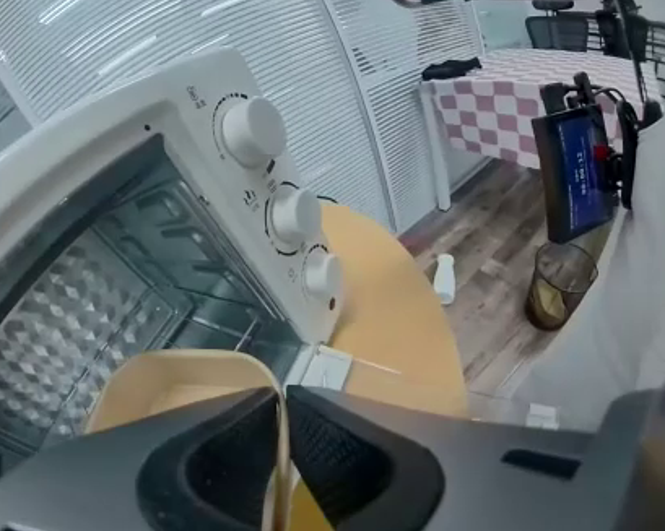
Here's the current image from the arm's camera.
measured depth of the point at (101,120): 58 millimetres.
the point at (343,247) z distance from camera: 363 millimetres.
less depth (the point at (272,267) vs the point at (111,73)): The point at (272,267).
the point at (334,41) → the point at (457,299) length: 1156 millimetres.
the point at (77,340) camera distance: 193 millimetres.
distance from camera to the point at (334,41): 753 millimetres.
